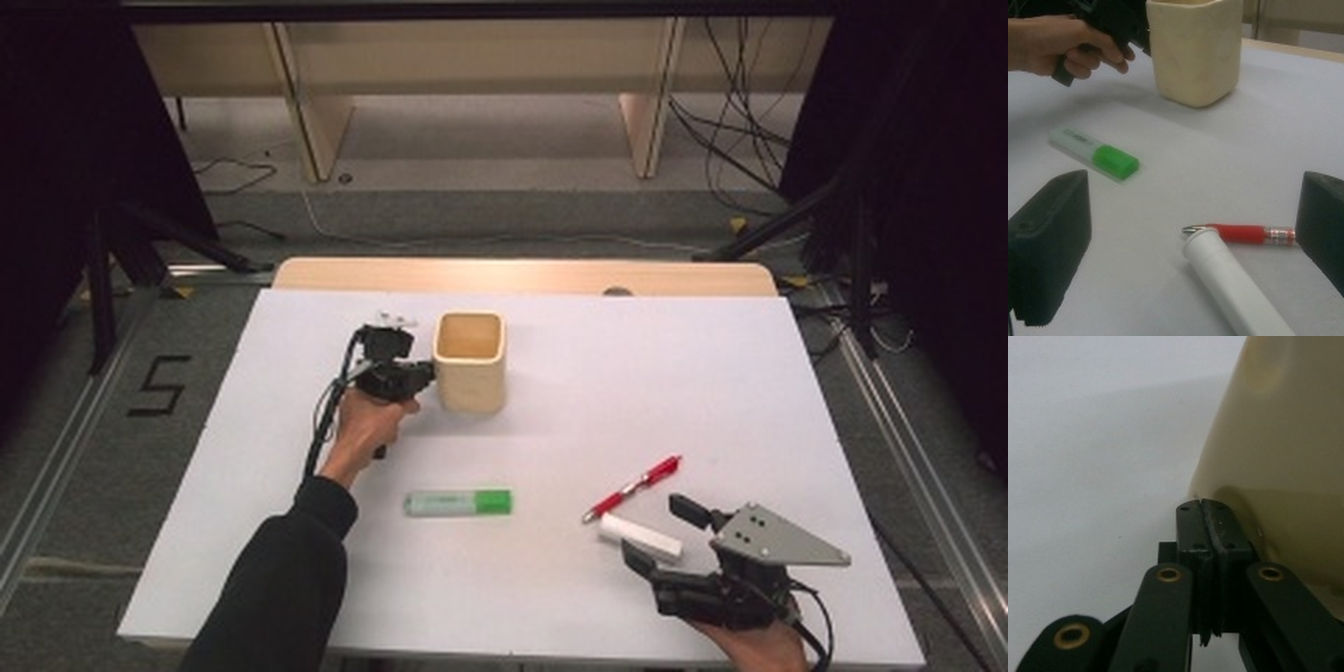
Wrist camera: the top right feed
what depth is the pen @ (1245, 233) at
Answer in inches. The camera is 8.0 in from the pen @ (1245, 233).
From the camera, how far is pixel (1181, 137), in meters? Pixel (1181, 137) sits about 0.314 m away.
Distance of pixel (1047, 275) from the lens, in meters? Somewhere near 0.066 m.
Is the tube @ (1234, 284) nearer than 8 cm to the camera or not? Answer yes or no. No
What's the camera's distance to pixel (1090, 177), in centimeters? Somewhere near 27.6 cm.
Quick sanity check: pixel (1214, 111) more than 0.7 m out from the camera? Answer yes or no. No
